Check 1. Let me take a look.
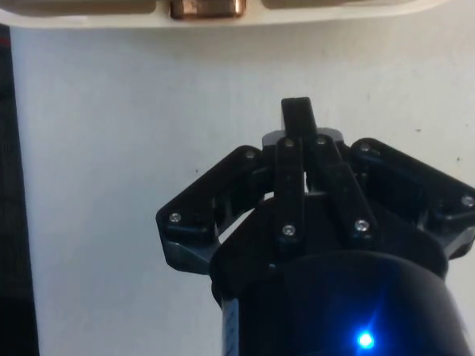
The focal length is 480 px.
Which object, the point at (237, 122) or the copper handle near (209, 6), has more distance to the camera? the point at (237, 122)
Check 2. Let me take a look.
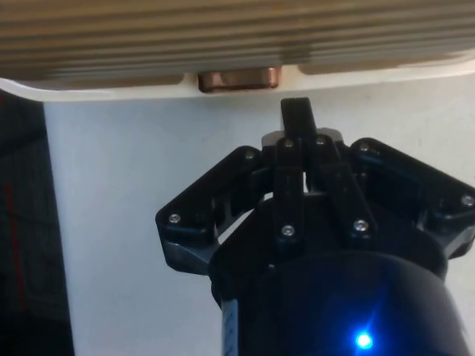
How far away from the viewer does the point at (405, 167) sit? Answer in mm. 176 mm
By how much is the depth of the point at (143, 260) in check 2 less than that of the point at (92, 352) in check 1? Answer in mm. 87 mm
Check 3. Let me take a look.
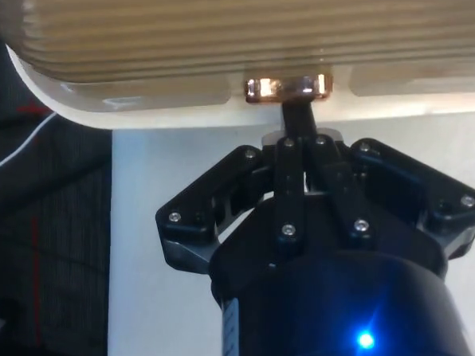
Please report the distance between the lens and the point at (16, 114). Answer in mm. 1357 mm
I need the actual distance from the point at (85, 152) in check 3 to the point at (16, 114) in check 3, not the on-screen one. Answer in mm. 216 mm
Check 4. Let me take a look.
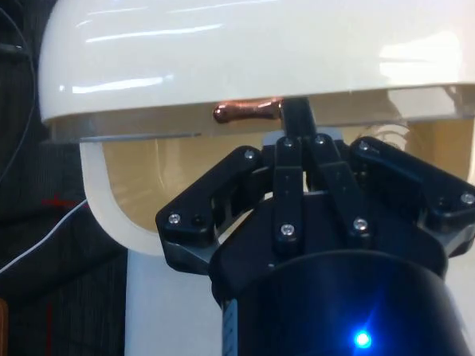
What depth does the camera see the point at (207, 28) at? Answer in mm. 247 mm
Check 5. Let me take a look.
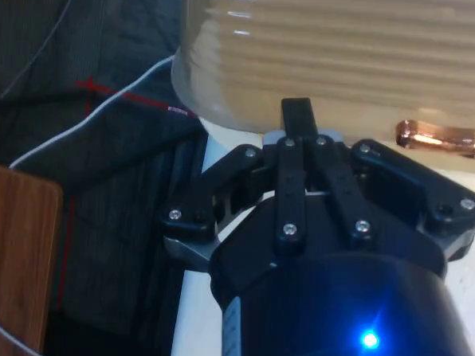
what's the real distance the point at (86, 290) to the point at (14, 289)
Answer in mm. 944 mm
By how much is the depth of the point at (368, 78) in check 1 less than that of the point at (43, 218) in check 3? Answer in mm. 1014 mm
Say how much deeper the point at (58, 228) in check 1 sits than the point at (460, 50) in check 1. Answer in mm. 92 mm
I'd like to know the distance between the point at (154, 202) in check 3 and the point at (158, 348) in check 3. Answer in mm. 174 mm
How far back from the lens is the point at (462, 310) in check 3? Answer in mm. 469 mm
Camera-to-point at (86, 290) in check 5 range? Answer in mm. 1576 mm
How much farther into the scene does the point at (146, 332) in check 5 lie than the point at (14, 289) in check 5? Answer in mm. 878 mm
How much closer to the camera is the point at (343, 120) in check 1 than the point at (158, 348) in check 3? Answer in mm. 101 mm
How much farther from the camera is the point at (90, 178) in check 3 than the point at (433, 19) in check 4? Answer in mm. 1144 mm
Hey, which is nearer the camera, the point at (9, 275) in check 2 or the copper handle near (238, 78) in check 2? the copper handle near (238, 78) in check 2
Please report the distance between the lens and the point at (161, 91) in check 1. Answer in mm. 448 mm
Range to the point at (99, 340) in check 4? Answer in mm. 1489 mm
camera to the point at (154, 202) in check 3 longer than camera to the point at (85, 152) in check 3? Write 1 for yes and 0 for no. 0
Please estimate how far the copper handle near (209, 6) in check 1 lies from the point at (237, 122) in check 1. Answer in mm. 180 mm
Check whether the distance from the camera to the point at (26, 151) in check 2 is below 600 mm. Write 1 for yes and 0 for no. 0
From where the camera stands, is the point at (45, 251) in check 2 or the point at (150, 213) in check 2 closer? the point at (150, 213) in check 2
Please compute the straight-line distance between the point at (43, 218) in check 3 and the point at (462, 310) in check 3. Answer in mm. 1258 mm
